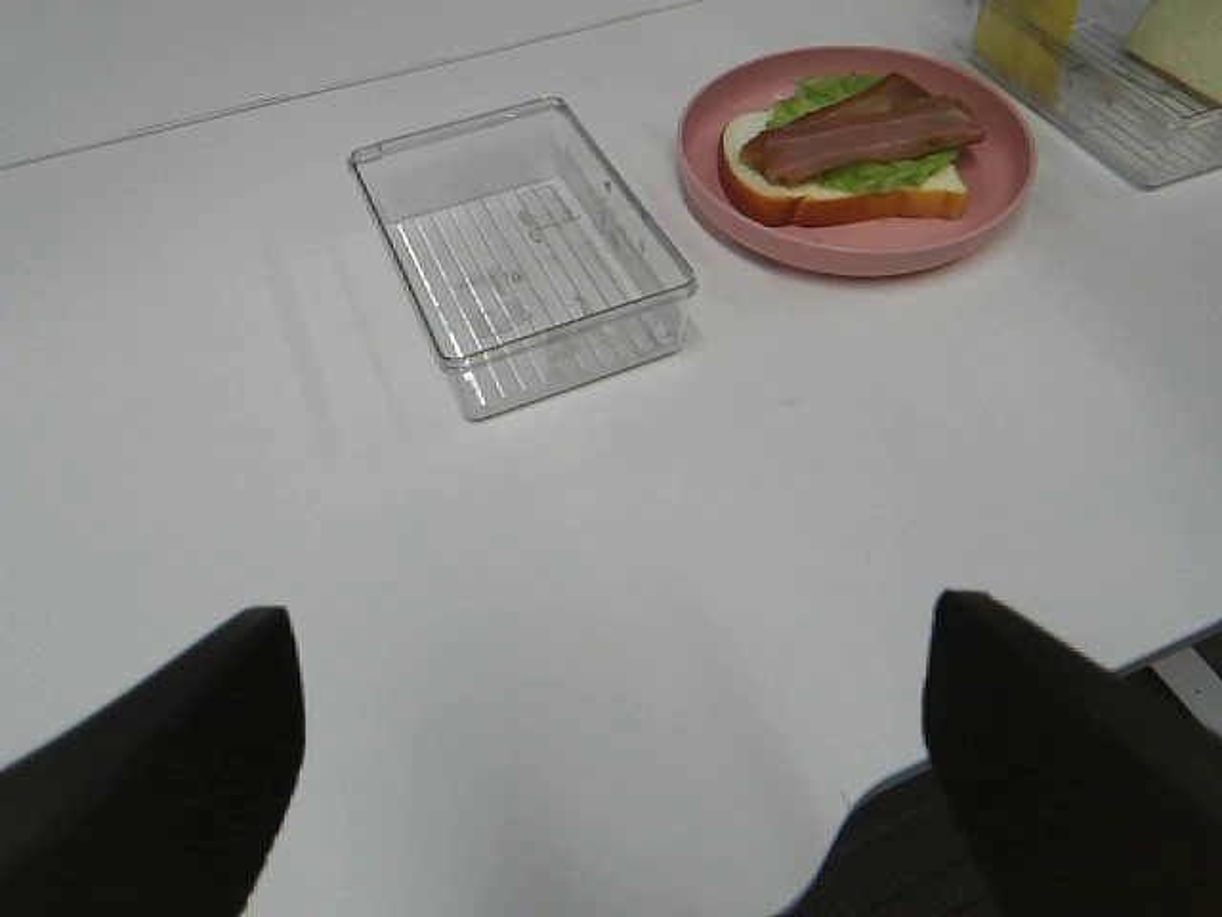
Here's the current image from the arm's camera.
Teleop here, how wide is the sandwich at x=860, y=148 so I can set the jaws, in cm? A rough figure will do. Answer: approximately 15 cm
